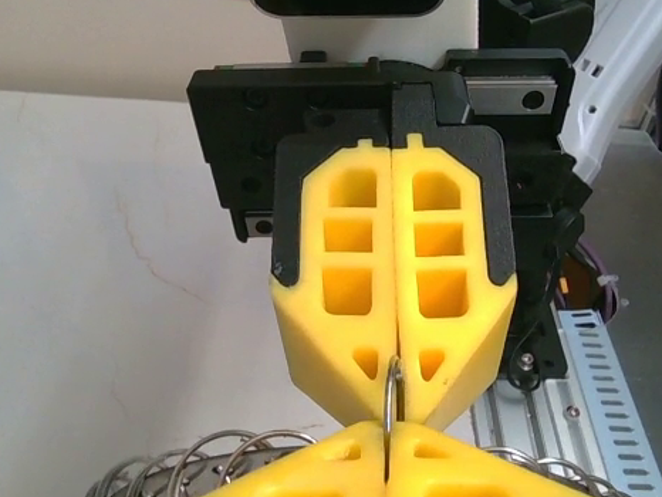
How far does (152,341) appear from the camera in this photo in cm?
45.4

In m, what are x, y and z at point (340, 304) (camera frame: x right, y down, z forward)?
(0.002, 0.012, 0.118)

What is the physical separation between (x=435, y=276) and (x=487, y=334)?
1.6 cm

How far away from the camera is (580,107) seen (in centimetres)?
36.8

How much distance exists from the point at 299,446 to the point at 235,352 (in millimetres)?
101

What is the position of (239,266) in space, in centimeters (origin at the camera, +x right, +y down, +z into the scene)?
(-8.2, 1.6, 51.4)

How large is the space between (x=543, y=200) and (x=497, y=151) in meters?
0.04

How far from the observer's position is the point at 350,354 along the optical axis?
4.12 inches

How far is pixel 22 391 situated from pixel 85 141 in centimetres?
32.1

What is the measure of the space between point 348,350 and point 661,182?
0.65 meters

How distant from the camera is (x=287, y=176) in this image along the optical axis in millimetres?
126

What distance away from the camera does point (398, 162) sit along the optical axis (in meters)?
0.12

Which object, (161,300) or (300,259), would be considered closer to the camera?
(300,259)

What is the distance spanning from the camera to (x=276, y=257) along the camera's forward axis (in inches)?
4.58

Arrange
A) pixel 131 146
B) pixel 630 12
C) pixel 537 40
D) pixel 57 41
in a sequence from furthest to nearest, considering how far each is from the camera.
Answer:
pixel 57 41 > pixel 131 146 > pixel 630 12 > pixel 537 40

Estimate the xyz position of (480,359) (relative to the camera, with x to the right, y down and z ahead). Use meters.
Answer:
(0.030, 0.022, 0.109)

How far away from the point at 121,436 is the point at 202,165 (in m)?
0.31

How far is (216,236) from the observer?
54.2cm

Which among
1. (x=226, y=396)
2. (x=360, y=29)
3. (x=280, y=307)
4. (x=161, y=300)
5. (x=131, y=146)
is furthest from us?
(x=131, y=146)

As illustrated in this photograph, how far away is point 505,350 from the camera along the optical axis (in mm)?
434

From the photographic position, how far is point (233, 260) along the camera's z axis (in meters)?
0.52

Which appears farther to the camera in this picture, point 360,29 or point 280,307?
point 360,29

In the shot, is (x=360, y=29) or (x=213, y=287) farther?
(x=213, y=287)
